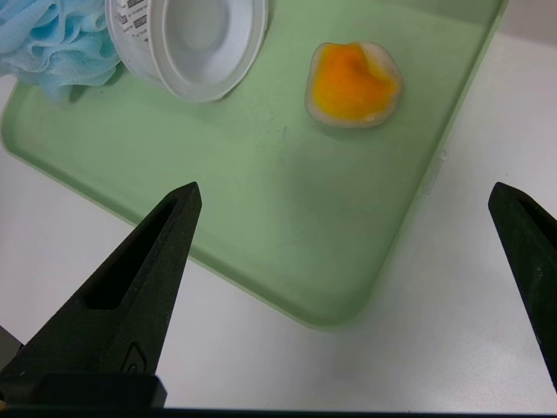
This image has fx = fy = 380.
1. Please report the distance between the lens and the bun seen at column 353, row 84.
22.2 cm
2. What is the distance between the camera and pixel column 40, row 320?
34.0 cm
3. quick q: pixel column 29, row 22 farther from cam than pixel column 463, row 252?
Yes
